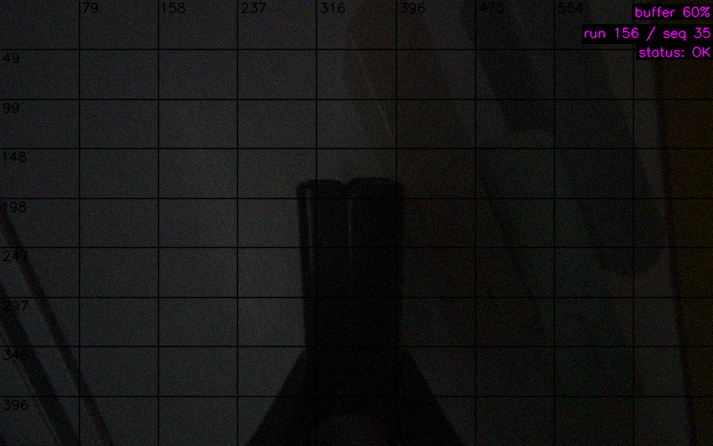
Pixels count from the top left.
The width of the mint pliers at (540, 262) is 3.3 centimeters.
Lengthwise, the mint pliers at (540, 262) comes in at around 13.6 centimeters.
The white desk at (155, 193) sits 10.9 centimeters from the camera.
